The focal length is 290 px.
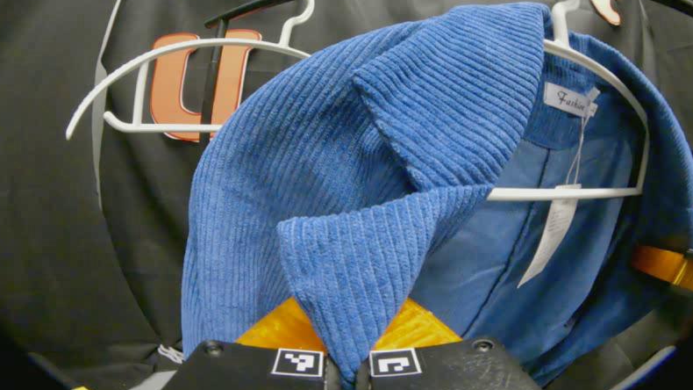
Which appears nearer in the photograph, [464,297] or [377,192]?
[377,192]

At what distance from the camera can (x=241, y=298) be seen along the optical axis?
118 millimetres

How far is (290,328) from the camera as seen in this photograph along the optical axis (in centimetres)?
9.7

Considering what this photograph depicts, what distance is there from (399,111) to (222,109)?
1.732ft

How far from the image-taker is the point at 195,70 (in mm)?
498

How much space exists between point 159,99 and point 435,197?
0.673m

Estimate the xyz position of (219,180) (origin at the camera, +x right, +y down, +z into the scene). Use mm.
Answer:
(-56, -6, 115)

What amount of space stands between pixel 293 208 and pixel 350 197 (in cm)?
2.6

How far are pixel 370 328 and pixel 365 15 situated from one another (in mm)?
582

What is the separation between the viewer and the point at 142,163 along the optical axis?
0.563 meters

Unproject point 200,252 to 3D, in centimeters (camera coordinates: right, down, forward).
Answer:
(-6.8, 3.3, 11.8)

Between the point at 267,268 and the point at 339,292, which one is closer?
the point at 339,292

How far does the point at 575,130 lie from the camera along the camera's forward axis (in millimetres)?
122

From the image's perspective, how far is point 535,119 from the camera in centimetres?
12.0

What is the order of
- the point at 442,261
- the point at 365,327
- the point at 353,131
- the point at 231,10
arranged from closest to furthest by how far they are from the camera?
1. the point at 365,327
2. the point at 353,131
3. the point at 442,261
4. the point at 231,10

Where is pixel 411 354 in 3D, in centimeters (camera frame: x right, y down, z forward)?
(1.9, 5.7, 7.3)

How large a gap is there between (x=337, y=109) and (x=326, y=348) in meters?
0.101

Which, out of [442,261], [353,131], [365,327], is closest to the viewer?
[365,327]

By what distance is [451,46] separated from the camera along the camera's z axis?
8.8cm

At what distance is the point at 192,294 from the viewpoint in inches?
4.82

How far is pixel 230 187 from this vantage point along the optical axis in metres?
0.116

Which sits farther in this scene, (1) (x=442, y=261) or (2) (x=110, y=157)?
(2) (x=110, y=157)
